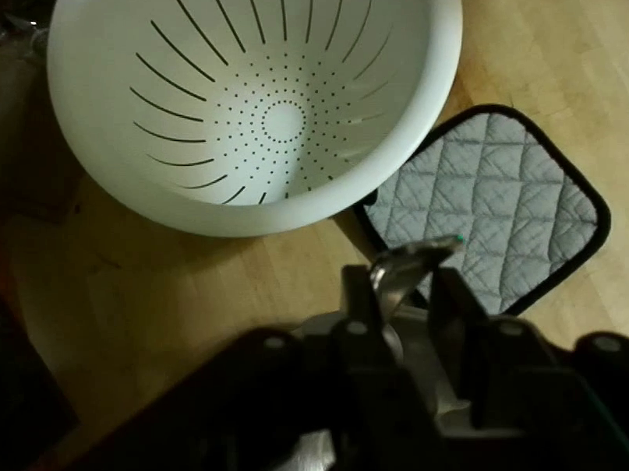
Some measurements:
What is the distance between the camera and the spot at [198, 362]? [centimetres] 48.1 cm
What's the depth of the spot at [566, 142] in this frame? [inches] 18.9 in
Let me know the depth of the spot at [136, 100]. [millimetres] 440 mm
